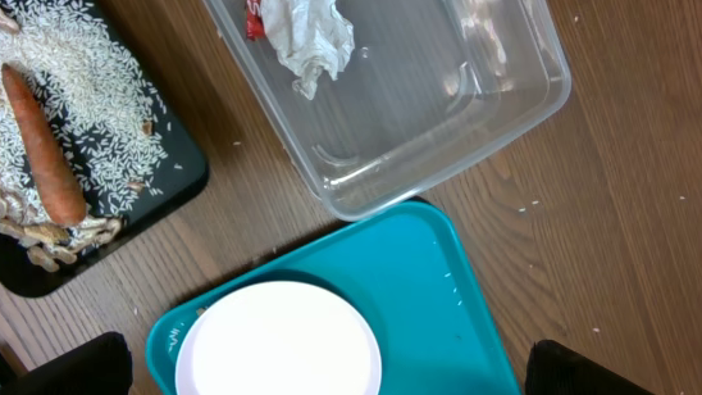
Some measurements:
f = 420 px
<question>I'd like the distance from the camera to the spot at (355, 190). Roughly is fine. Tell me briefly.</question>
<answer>The spot at (355, 190) appears at a camera distance of 37cm.</answer>
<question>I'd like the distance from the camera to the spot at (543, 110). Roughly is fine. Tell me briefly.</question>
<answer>The spot at (543, 110) appears at a camera distance of 38cm.</answer>
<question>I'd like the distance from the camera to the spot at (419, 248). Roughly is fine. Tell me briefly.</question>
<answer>The spot at (419, 248) appears at a camera distance of 39cm.</answer>
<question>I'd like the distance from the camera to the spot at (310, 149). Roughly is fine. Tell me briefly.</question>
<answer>The spot at (310, 149) appears at a camera distance of 36cm.</answer>
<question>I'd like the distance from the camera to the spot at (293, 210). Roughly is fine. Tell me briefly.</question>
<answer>The spot at (293, 210) appears at a camera distance of 37cm.</answer>
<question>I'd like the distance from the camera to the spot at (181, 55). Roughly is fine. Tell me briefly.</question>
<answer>The spot at (181, 55) appears at a camera distance of 33cm.</answer>
